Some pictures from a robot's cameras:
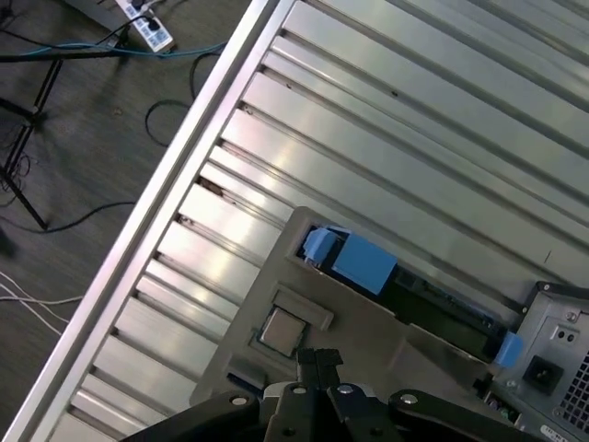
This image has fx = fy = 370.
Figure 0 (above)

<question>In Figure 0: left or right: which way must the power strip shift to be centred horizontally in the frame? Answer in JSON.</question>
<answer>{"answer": "right"}</answer>
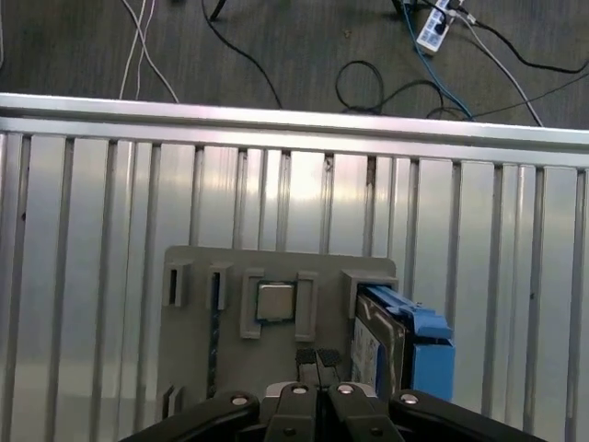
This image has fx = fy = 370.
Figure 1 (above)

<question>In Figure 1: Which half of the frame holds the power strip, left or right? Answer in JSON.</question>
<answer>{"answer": "right"}</answer>
